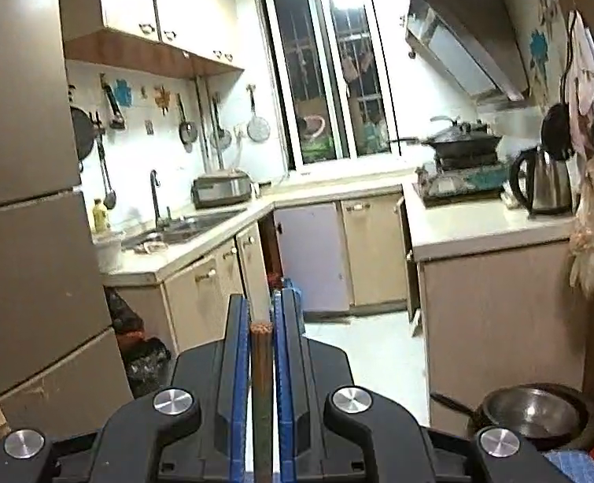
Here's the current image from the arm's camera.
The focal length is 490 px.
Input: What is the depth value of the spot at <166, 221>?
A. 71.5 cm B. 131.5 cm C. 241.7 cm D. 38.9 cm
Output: C. 241.7 cm
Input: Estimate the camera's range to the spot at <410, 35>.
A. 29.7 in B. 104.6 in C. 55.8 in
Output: B. 104.6 in
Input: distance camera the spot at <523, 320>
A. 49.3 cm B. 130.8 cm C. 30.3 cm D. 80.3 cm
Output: B. 130.8 cm
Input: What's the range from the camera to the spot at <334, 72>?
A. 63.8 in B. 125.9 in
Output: B. 125.9 in
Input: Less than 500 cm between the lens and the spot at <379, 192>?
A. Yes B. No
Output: A. Yes
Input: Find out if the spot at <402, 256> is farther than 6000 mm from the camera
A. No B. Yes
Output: A. No
